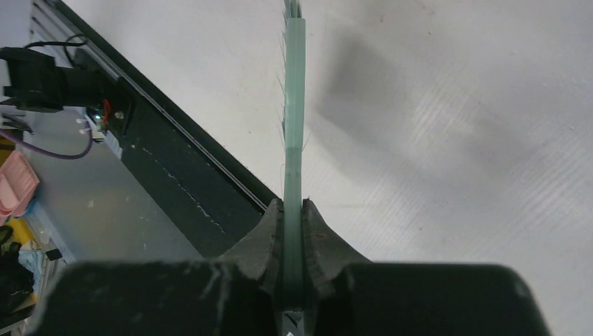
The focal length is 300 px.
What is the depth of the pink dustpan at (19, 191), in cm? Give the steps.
Physical size ≈ 16.1 cm
Opposite edges: (19, 152), (19, 215)
Size in pixels = 215 - 152 = 63 px
Depth = focal length · physical size / size in pixels = 300 · 16.1 / 63 = 76.7 cm
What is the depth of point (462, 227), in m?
0.258
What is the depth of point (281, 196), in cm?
35.7
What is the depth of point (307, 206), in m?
0.128
